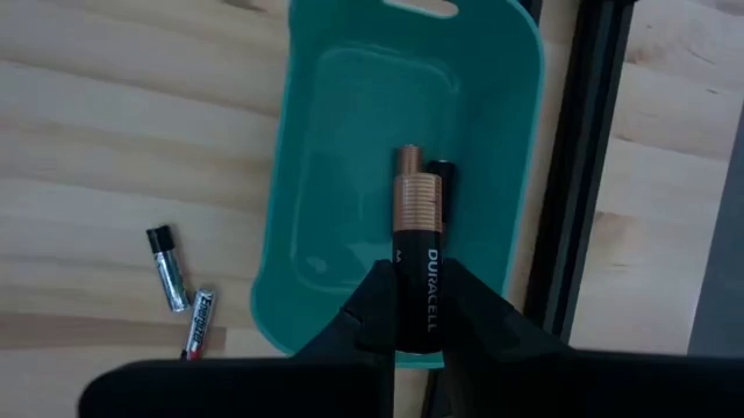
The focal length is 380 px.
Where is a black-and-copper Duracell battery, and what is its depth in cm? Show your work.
Position in the image: (416, 197)
Endpoints: (393, 249), (440, 249)
Size in pixels = 440 − 393 = 47 px
Actual size ≈ 1.2 cm
Depth = focal length × actual size ÷ size in pixels = 380 × 1.2 ÷ 47 = 9.7 cm
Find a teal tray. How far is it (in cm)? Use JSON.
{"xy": [407, 77], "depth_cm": 20.2}
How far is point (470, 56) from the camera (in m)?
0.186
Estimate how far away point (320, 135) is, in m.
0.197
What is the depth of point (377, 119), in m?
0.202
